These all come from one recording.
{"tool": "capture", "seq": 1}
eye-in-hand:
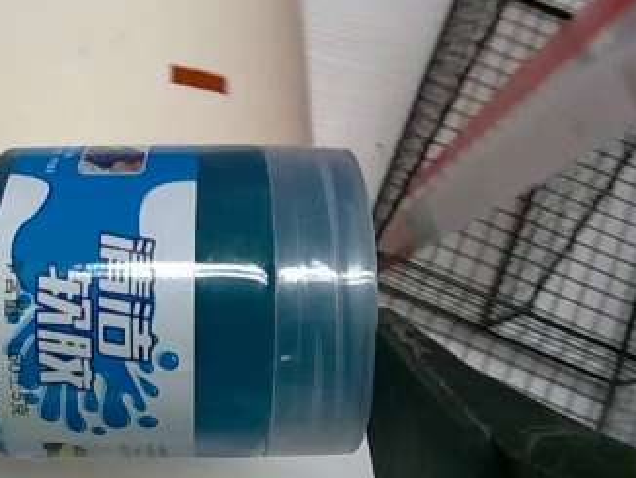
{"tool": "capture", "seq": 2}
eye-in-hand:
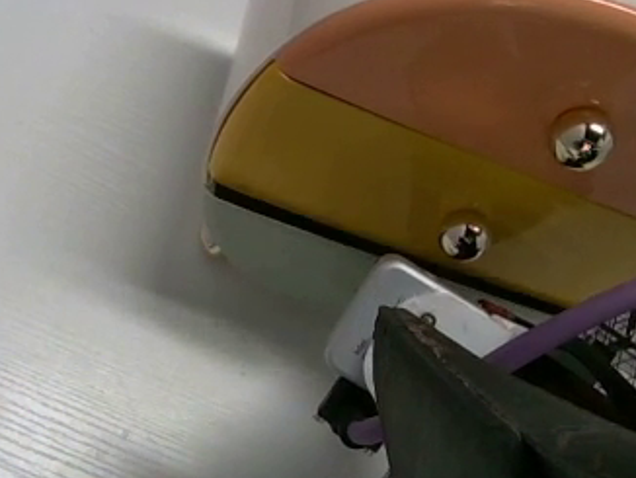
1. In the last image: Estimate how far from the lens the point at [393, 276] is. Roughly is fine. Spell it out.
twenty-five centimetres
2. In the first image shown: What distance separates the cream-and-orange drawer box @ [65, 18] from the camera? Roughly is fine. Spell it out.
twenty-six centimetres
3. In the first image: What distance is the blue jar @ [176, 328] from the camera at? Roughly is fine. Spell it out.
twelve centimetres
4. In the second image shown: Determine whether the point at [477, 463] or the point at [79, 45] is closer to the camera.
the point at [477, 463]
